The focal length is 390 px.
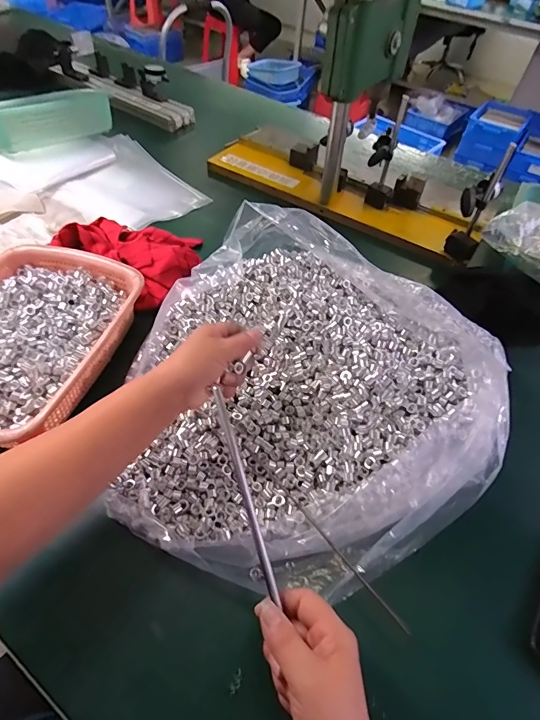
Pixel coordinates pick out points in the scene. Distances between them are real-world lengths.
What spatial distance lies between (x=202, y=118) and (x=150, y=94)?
0.149 m

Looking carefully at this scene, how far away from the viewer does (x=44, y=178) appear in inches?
31.35

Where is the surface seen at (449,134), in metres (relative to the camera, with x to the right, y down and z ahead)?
(1.076, -1.354, 2.361)

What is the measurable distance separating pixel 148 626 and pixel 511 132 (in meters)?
2.722

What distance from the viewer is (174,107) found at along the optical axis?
39.69 inches

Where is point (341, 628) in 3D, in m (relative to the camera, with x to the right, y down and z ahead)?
(0.057, 0.212, 0.310)

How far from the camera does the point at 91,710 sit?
312 mm

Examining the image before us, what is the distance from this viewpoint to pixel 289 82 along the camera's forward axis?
7.920 ft

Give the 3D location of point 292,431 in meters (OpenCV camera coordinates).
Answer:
(0.027, 0.086, 0.474)

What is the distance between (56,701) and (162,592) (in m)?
0.104

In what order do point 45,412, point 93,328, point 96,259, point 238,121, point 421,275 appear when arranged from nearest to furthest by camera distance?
1. point 45,412
2. point 93,328
3. point 96,259
4. point 421,275
5. point 238,121

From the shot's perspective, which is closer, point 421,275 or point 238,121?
point 421,275

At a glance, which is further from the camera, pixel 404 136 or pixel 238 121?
pixel 404 136

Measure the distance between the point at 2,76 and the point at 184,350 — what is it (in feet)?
4.081

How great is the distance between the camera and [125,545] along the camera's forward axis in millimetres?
393

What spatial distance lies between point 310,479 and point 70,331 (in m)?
0.360

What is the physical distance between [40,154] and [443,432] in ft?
3.038

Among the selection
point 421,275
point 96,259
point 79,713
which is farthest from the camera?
point 421,275

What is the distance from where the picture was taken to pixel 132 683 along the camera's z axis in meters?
0.327

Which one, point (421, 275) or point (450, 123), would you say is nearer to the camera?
point (421, 275)

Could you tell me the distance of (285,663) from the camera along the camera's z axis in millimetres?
287

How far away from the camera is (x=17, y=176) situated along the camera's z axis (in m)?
0.787

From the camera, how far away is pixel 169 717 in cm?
32.0
